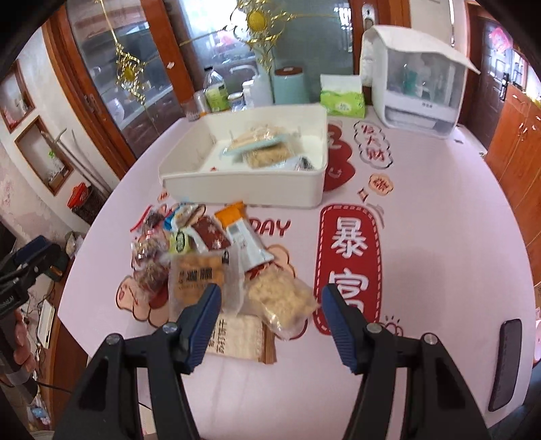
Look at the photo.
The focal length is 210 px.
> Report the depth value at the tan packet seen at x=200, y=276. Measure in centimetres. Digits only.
24.8
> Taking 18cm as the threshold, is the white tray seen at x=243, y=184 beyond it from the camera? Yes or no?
Yes
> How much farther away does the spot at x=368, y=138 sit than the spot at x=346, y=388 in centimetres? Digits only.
24.5
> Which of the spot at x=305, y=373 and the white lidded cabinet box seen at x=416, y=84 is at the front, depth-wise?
spot at x=305, y=373
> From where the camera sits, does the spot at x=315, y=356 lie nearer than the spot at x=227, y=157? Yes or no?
Yes
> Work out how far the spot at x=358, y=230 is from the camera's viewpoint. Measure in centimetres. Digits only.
29.7
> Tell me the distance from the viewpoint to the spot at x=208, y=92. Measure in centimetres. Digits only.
55.2
